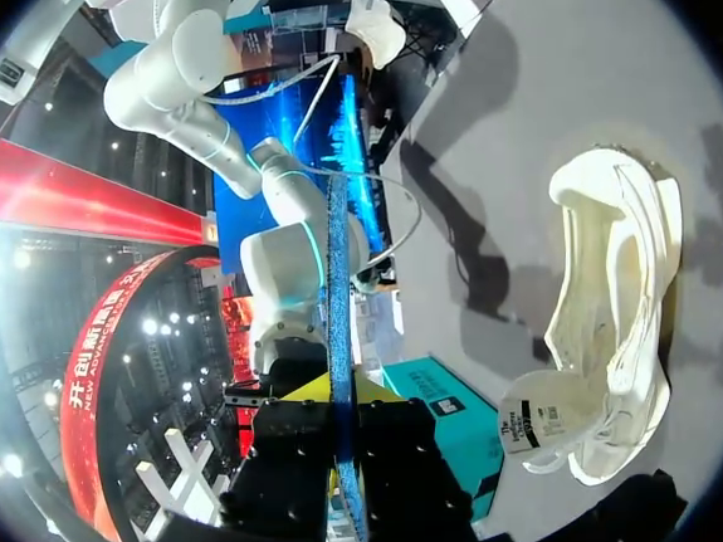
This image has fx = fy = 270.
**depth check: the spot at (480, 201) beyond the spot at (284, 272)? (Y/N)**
Y

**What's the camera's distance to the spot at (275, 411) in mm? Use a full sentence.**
The spot at (275, 411) is at a depth of 77 millimeters.

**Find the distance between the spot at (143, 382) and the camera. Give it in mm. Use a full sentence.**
The estimated depth of the spot at (143, 382) from the camera is 3382 millimeters.

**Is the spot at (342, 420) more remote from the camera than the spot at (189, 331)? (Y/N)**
N

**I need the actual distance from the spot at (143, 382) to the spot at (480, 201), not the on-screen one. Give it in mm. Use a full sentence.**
The spot at (143, 382) and the spot at (480, 201) sit about 5621 millimeters from each other.

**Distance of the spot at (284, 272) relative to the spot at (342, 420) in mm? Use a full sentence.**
The distance separating the spot at (342, 420) and the spot at (284, 272) is roughly 262 millimeters.

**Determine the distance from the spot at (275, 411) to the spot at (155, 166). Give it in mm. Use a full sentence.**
The spot at (275, 411) and the spot at (155, 166) sit about 6654 millimeters from each other.

